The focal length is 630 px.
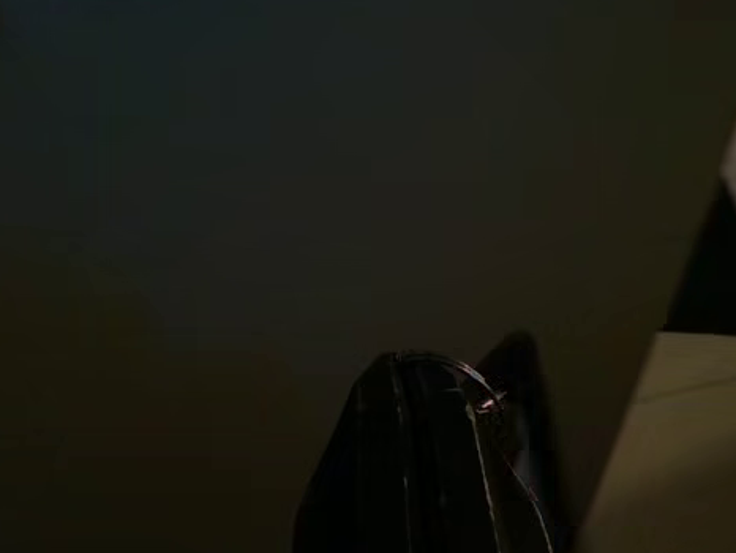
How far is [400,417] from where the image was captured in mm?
83

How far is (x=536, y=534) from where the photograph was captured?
0.231 ft

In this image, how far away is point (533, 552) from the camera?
0.223 feet

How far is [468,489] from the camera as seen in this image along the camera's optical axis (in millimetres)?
72

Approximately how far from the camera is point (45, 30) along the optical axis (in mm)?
251

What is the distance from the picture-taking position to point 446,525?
6.8cm

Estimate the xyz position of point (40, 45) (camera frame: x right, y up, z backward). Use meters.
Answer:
(-0.133, 0.093, -0.254)

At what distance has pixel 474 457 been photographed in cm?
7.7

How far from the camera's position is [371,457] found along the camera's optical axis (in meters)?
0.078

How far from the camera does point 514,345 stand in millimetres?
119

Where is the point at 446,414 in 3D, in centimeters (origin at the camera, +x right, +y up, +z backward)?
(1.0, -1.8, -8.3)
